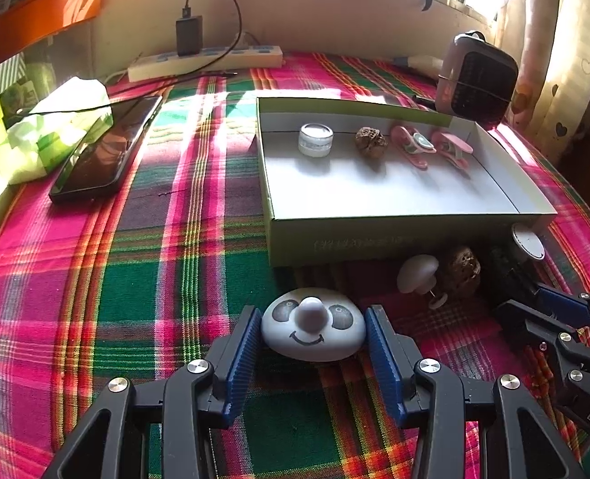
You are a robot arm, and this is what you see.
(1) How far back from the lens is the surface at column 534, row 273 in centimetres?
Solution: 16.3cm
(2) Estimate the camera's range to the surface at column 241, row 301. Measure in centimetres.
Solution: 13.6cm
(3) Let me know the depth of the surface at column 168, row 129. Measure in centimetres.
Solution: 23.3cm
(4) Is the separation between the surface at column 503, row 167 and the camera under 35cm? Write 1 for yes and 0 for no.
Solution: 1
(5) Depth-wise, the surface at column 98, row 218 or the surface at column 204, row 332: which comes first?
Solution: The surface at column 204, row 332
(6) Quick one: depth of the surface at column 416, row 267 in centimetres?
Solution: 13.4cm
